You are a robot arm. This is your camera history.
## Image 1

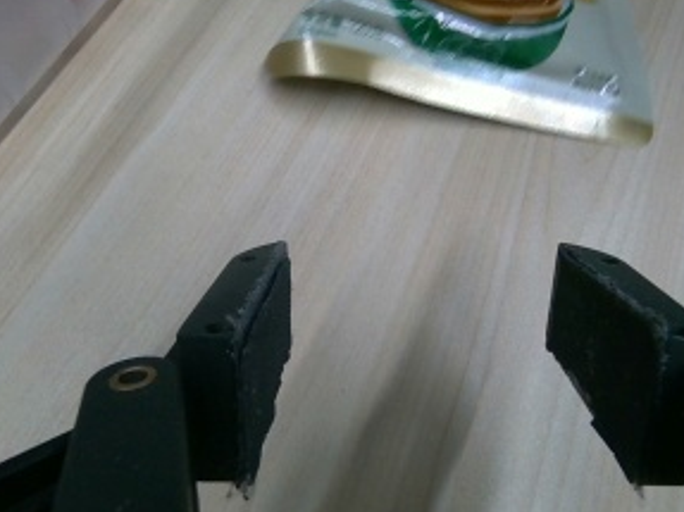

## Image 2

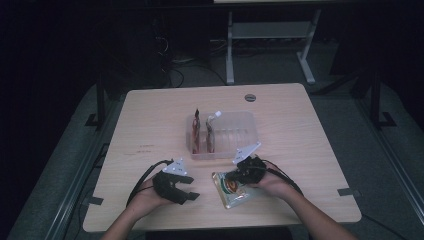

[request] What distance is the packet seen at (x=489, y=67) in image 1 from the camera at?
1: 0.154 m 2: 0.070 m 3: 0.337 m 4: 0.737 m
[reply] 1
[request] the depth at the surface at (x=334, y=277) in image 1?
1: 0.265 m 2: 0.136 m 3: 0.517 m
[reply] 2
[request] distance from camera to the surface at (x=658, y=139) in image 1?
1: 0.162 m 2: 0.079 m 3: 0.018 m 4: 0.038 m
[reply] 1
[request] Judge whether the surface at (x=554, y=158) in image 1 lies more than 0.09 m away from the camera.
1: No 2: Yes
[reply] 2
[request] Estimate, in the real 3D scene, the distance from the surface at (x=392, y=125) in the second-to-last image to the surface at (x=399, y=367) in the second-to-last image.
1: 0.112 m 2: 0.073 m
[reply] 2
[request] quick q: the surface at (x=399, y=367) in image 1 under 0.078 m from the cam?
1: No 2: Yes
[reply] 1
